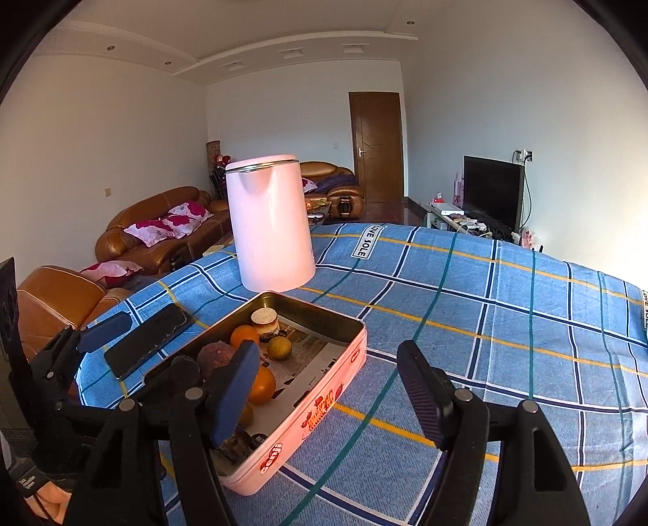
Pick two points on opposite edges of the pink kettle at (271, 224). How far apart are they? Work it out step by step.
Physical span ≈ 12.2 cm
Endpoints: (232, 230), (307, 219)
Span in the image = √((307 - 232)² + (230 - 219)²) = 76 px
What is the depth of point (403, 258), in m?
0.413
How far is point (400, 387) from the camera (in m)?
0.220
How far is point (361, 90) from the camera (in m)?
3.316
